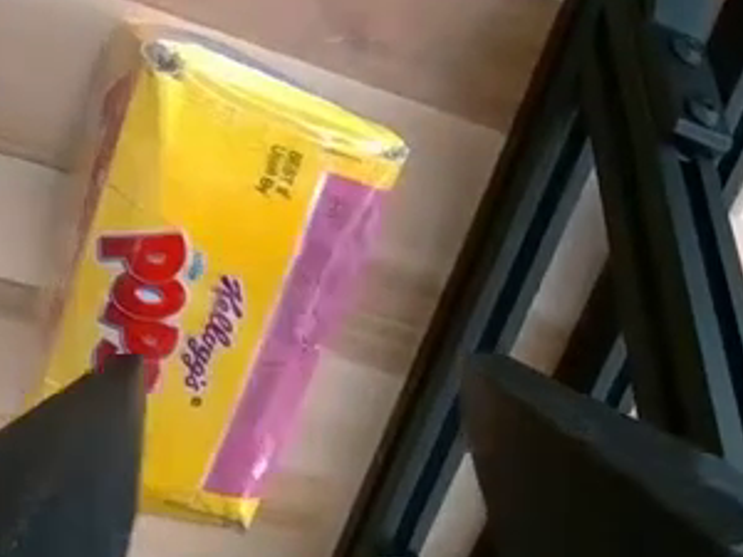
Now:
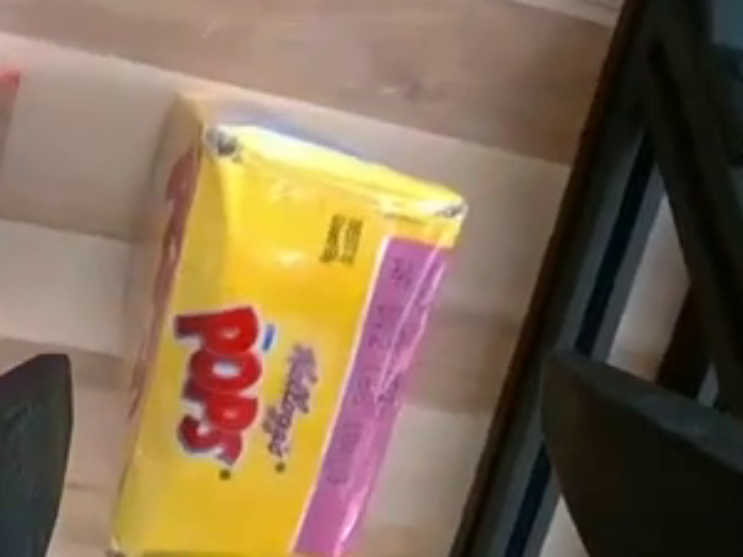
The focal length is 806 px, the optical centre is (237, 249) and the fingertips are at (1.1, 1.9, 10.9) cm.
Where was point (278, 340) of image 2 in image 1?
[205, 269]
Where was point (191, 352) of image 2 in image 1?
[114, 276]
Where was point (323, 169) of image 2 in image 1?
[266, 96]
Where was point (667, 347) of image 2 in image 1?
[580, 318]
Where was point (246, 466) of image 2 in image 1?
[161, 397]
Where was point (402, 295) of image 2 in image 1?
[335, 235]
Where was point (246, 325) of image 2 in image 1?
[173, 251]
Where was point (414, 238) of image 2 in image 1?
[353, 177]
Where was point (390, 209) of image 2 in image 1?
[330, 144]
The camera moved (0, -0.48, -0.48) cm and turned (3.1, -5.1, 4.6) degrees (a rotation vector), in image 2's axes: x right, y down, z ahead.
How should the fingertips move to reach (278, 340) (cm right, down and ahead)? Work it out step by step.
Match in image 1: (205, 269)
Lens distortion: small
With the camera's turn undone = (205, 269) rotated by (-3.1, 5.1, -4.6) degrees = (280, 312)
Disparity in y = 312 - 340 = -28 px
Pixels from centre = 312 - 249 = 63 px
Depth = (focal length * move down - pixels from centre * move ahead) / disparity = (806 * (-0.48) - 63 * (-0.48)) / (-28) = (-386.88 - (-30.24)) / (-28) = -356.64 / (-28) = 12.7 cm
Right of the camera = (x - centre x) * depth / focal length = (278 - 237) * 12.7 / 806 = 0.6 cm
Down from the camera = (y - centre y) * depth / focal length = (340 - 249) * 12.7 / 806 = 1.4 cm
From the fingertips = (right, down, depth) - fingertips = (0.6, 1.4, 12.7) - (1.1, 1.9, 10.9) = (-0.5, -0.5, 1.8) cm
Between the fingers? no
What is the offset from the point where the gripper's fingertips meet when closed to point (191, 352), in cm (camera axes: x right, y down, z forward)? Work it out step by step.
Match in image 1: (114, 276)
Lens distortion: small
With the camera's turn undone = (114, 276) rotated by (-3.1, 5.1, -4.6) degrees = (191, 326)
Disparity in y = 326 - 352 = -26 px
Pixels from centre = 326 - 249 = 77 px
Depth = (focal length * move down - pixels from centre * move ahead) / disparity = (806 * (-0.48) - 77 * (-0.48)) / (-26) = (-386.88 - (-36.96)) / (-26) = -349.92 / (-26) = 13.5 cm
Right of the camera = (x - centre x) * depth / focal length = (191 - 237) * 13.5 / 806 = -0.8 cm
Down from the camera = (y - centre y) * depth / focal length = (352 - 249) * 13.5 / 806 = 1.7 cm
From the fingertips = (right, down, depth) - fingertips = (-0.8, 1.7, 13.5) - (1.1, 1.9, 10.9) = (-1.9, -0.2, 2.6) cm
Between the fingers? no
